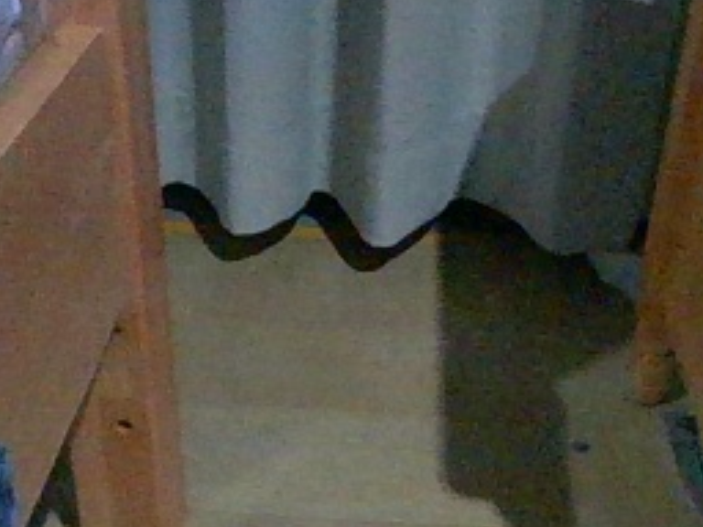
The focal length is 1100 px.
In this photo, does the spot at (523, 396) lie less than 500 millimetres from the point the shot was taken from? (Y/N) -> N
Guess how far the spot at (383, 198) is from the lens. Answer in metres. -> Roughly 1.003 metres
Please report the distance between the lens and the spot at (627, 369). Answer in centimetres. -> Roughly 94.2 centimetres
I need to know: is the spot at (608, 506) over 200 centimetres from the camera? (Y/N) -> N
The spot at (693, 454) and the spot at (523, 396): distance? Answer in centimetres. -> Roughly 14.1 centimetres
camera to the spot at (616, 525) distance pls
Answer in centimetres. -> Roughly 78.2 centimetres
